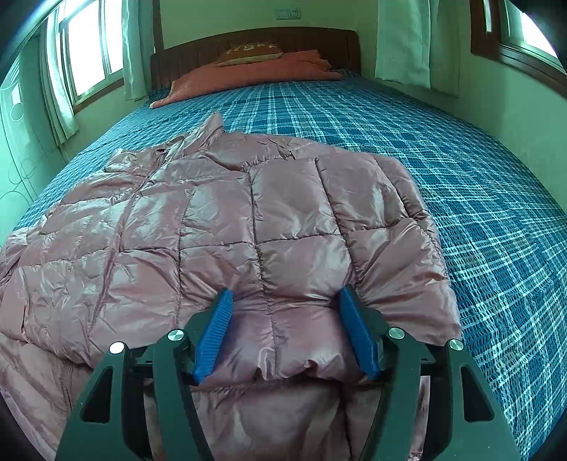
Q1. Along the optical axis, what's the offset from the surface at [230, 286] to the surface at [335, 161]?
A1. ~2.2 in

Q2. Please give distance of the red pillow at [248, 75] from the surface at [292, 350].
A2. ~43.1 in

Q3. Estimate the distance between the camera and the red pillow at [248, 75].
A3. ~31.3 in

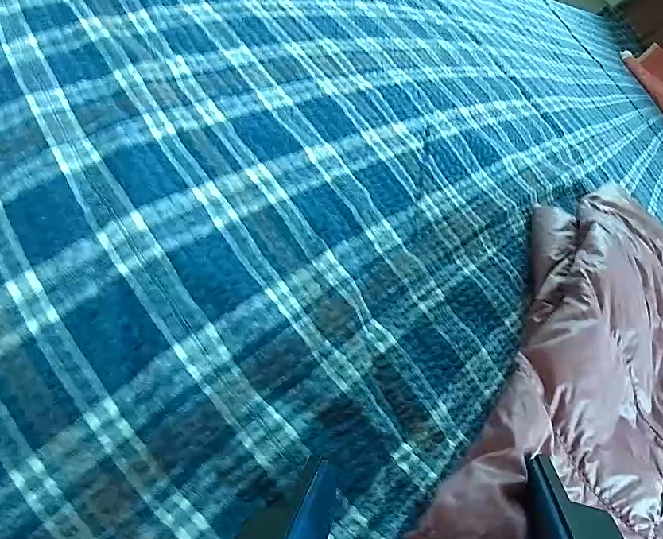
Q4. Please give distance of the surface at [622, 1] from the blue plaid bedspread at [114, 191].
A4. ~72.7 in

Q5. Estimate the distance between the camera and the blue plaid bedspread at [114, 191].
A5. ~5.3 in

